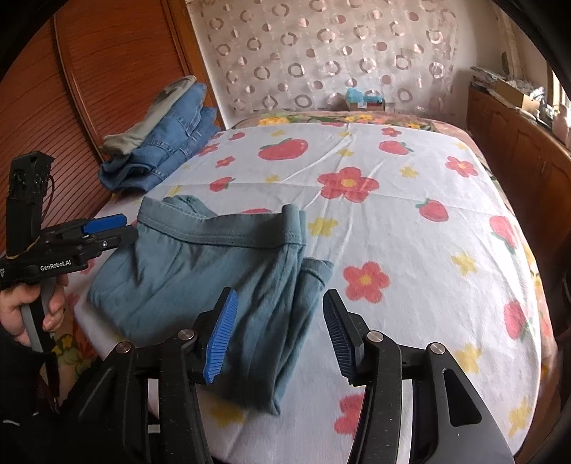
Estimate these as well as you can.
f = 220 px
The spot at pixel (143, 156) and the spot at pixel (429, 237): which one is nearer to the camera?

the spot at pixel (429, 237)

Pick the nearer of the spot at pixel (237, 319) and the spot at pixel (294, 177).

the spot at pixel (237, 319)

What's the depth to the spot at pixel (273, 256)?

15.5 cm

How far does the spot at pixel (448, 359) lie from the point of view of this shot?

5.3 cm

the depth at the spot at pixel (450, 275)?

13.1 cm

